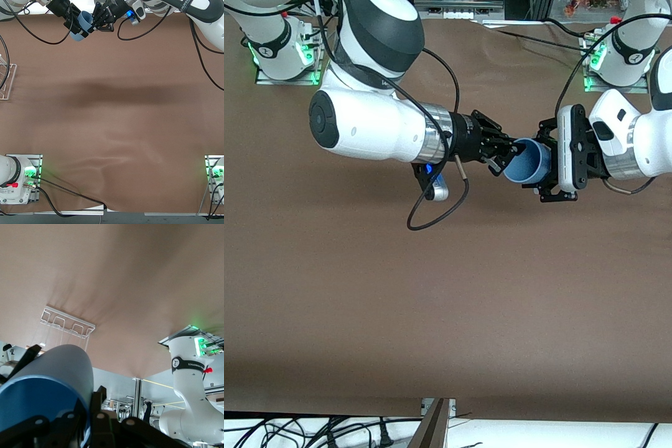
(1) Depth reading at the cup at <40, 397> (metres)?
Solution: 0.189
(2) Depth of the rack at <67, 323> from the viewer (metres)?
Solution: 0.806
(3) How far away from the viewer does the point at <163, 234> sit (metres)?
Solution: 0.421
(4) quick q: the point at <61, 401> farther from cam than the point at <80, 400>? Return a boolean.
Solution: true
(5) How much distance lies between the point at <163, 234> and the cup at <40, 397>, point to point (metres)?
Solution: 0.425
(6) Find which of the point at <85, 405> and the point at <105, 232> lies farther from the camera.
Solution: point at <105, 232>
(7) Find how much deeper the point at <95, 296> is than the point at <34, 260> in this image. I need it in metres.
Solution: 0.107
